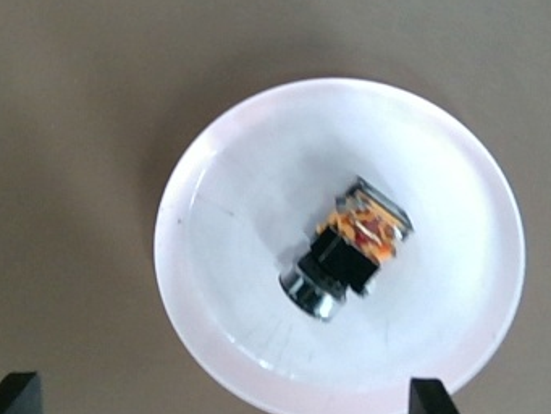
Estimate depth: the surface at [341, 112]. I need it in inches. Answer in JSON.
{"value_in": 12.2}
Would you say the surface at [238, 337] lies more than 31 inches from where the camera is? Answer in JSON.
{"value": false}
Depth to the surface at [364, 270], please. I need it in inches. Answer in JSON.
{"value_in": 11.9}
how far away is the surface at [403, 206] from the camera in this shot
I need it in inches. Answer in JSON.
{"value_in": 12.7}
How much distance separates the camera from the surface at [445, 125], in inches? Answer in JSON.
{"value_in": 11.9}
Work out how far the surface at [215, 39] is from the camera's viewpoint. I need it in inches. Answer in JSON.
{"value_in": 12.2}
How far is the surface at [18, 193] from where the picture was taken, in inches? Answer in JSON.
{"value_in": 13.6}
